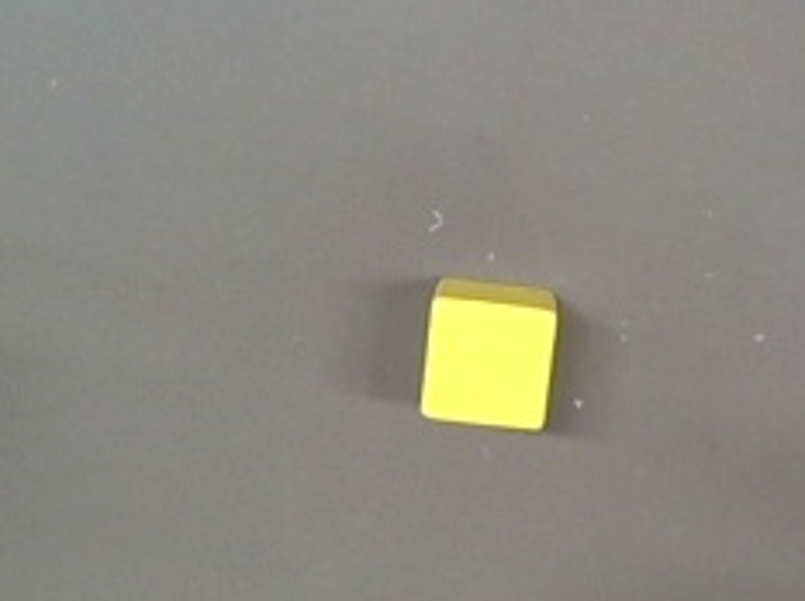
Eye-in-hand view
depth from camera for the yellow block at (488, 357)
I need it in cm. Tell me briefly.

From the viewpoint of this photo, the yellow block at (488, 357) is 54.3 centimeters away.

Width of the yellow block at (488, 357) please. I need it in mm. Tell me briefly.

The breadth of the yellow block at (488, 357) is about 50 millimeters.

